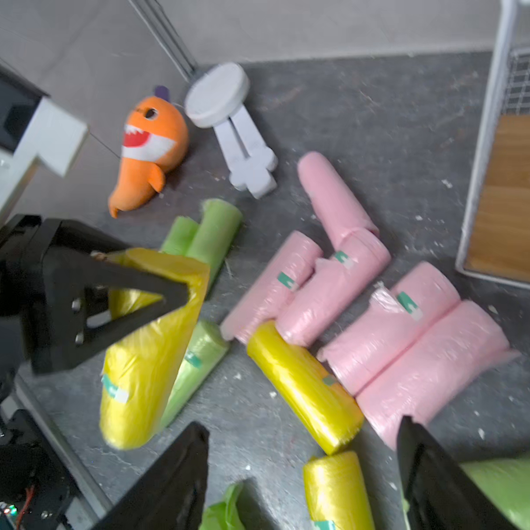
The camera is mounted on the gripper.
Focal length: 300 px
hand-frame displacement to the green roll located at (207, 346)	left 11.8 cm, down 14.3 cm, forward 20.4 cm
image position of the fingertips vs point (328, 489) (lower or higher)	higher
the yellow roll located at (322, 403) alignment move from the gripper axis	right 1.1 cm, down 13.6 cm
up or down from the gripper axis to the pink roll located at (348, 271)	down
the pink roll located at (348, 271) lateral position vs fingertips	right 4.0 cm
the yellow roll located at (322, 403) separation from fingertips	18.5 cm
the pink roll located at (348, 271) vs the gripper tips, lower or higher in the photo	higher
